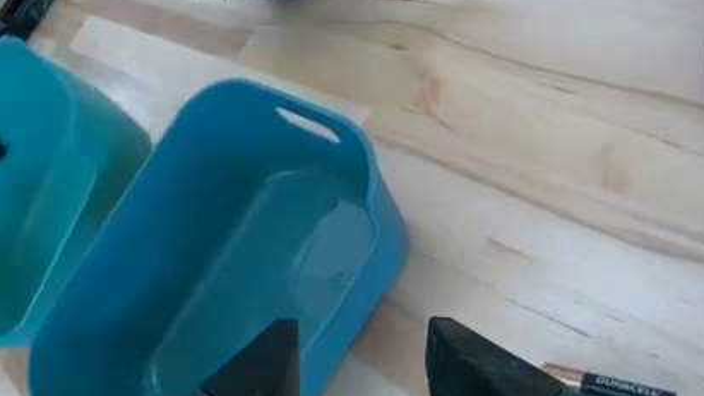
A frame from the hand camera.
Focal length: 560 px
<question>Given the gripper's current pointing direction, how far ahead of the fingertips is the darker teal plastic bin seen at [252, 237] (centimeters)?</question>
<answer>about 24.2 cm</answer>
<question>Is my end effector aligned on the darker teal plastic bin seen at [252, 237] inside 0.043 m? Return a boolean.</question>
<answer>false</answer>
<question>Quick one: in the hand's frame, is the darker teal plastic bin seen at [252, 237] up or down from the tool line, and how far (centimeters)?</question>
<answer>6.2 cm down</answer>
